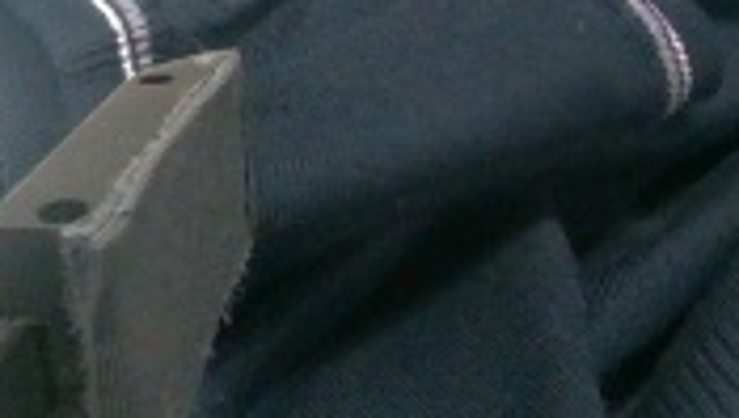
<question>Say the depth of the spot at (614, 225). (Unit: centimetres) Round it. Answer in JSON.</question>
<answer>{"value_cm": 24}</answer>
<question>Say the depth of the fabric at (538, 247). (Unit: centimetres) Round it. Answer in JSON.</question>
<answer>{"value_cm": 22}</answer>
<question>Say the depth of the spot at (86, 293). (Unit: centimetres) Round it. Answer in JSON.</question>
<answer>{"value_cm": 8}</answer>
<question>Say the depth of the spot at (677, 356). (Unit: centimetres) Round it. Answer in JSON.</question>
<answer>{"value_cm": 21}</answer>
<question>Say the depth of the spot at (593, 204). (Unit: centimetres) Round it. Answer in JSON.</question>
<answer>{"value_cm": 23}</answer>
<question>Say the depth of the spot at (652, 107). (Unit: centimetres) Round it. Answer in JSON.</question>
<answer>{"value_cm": 22}</answer>
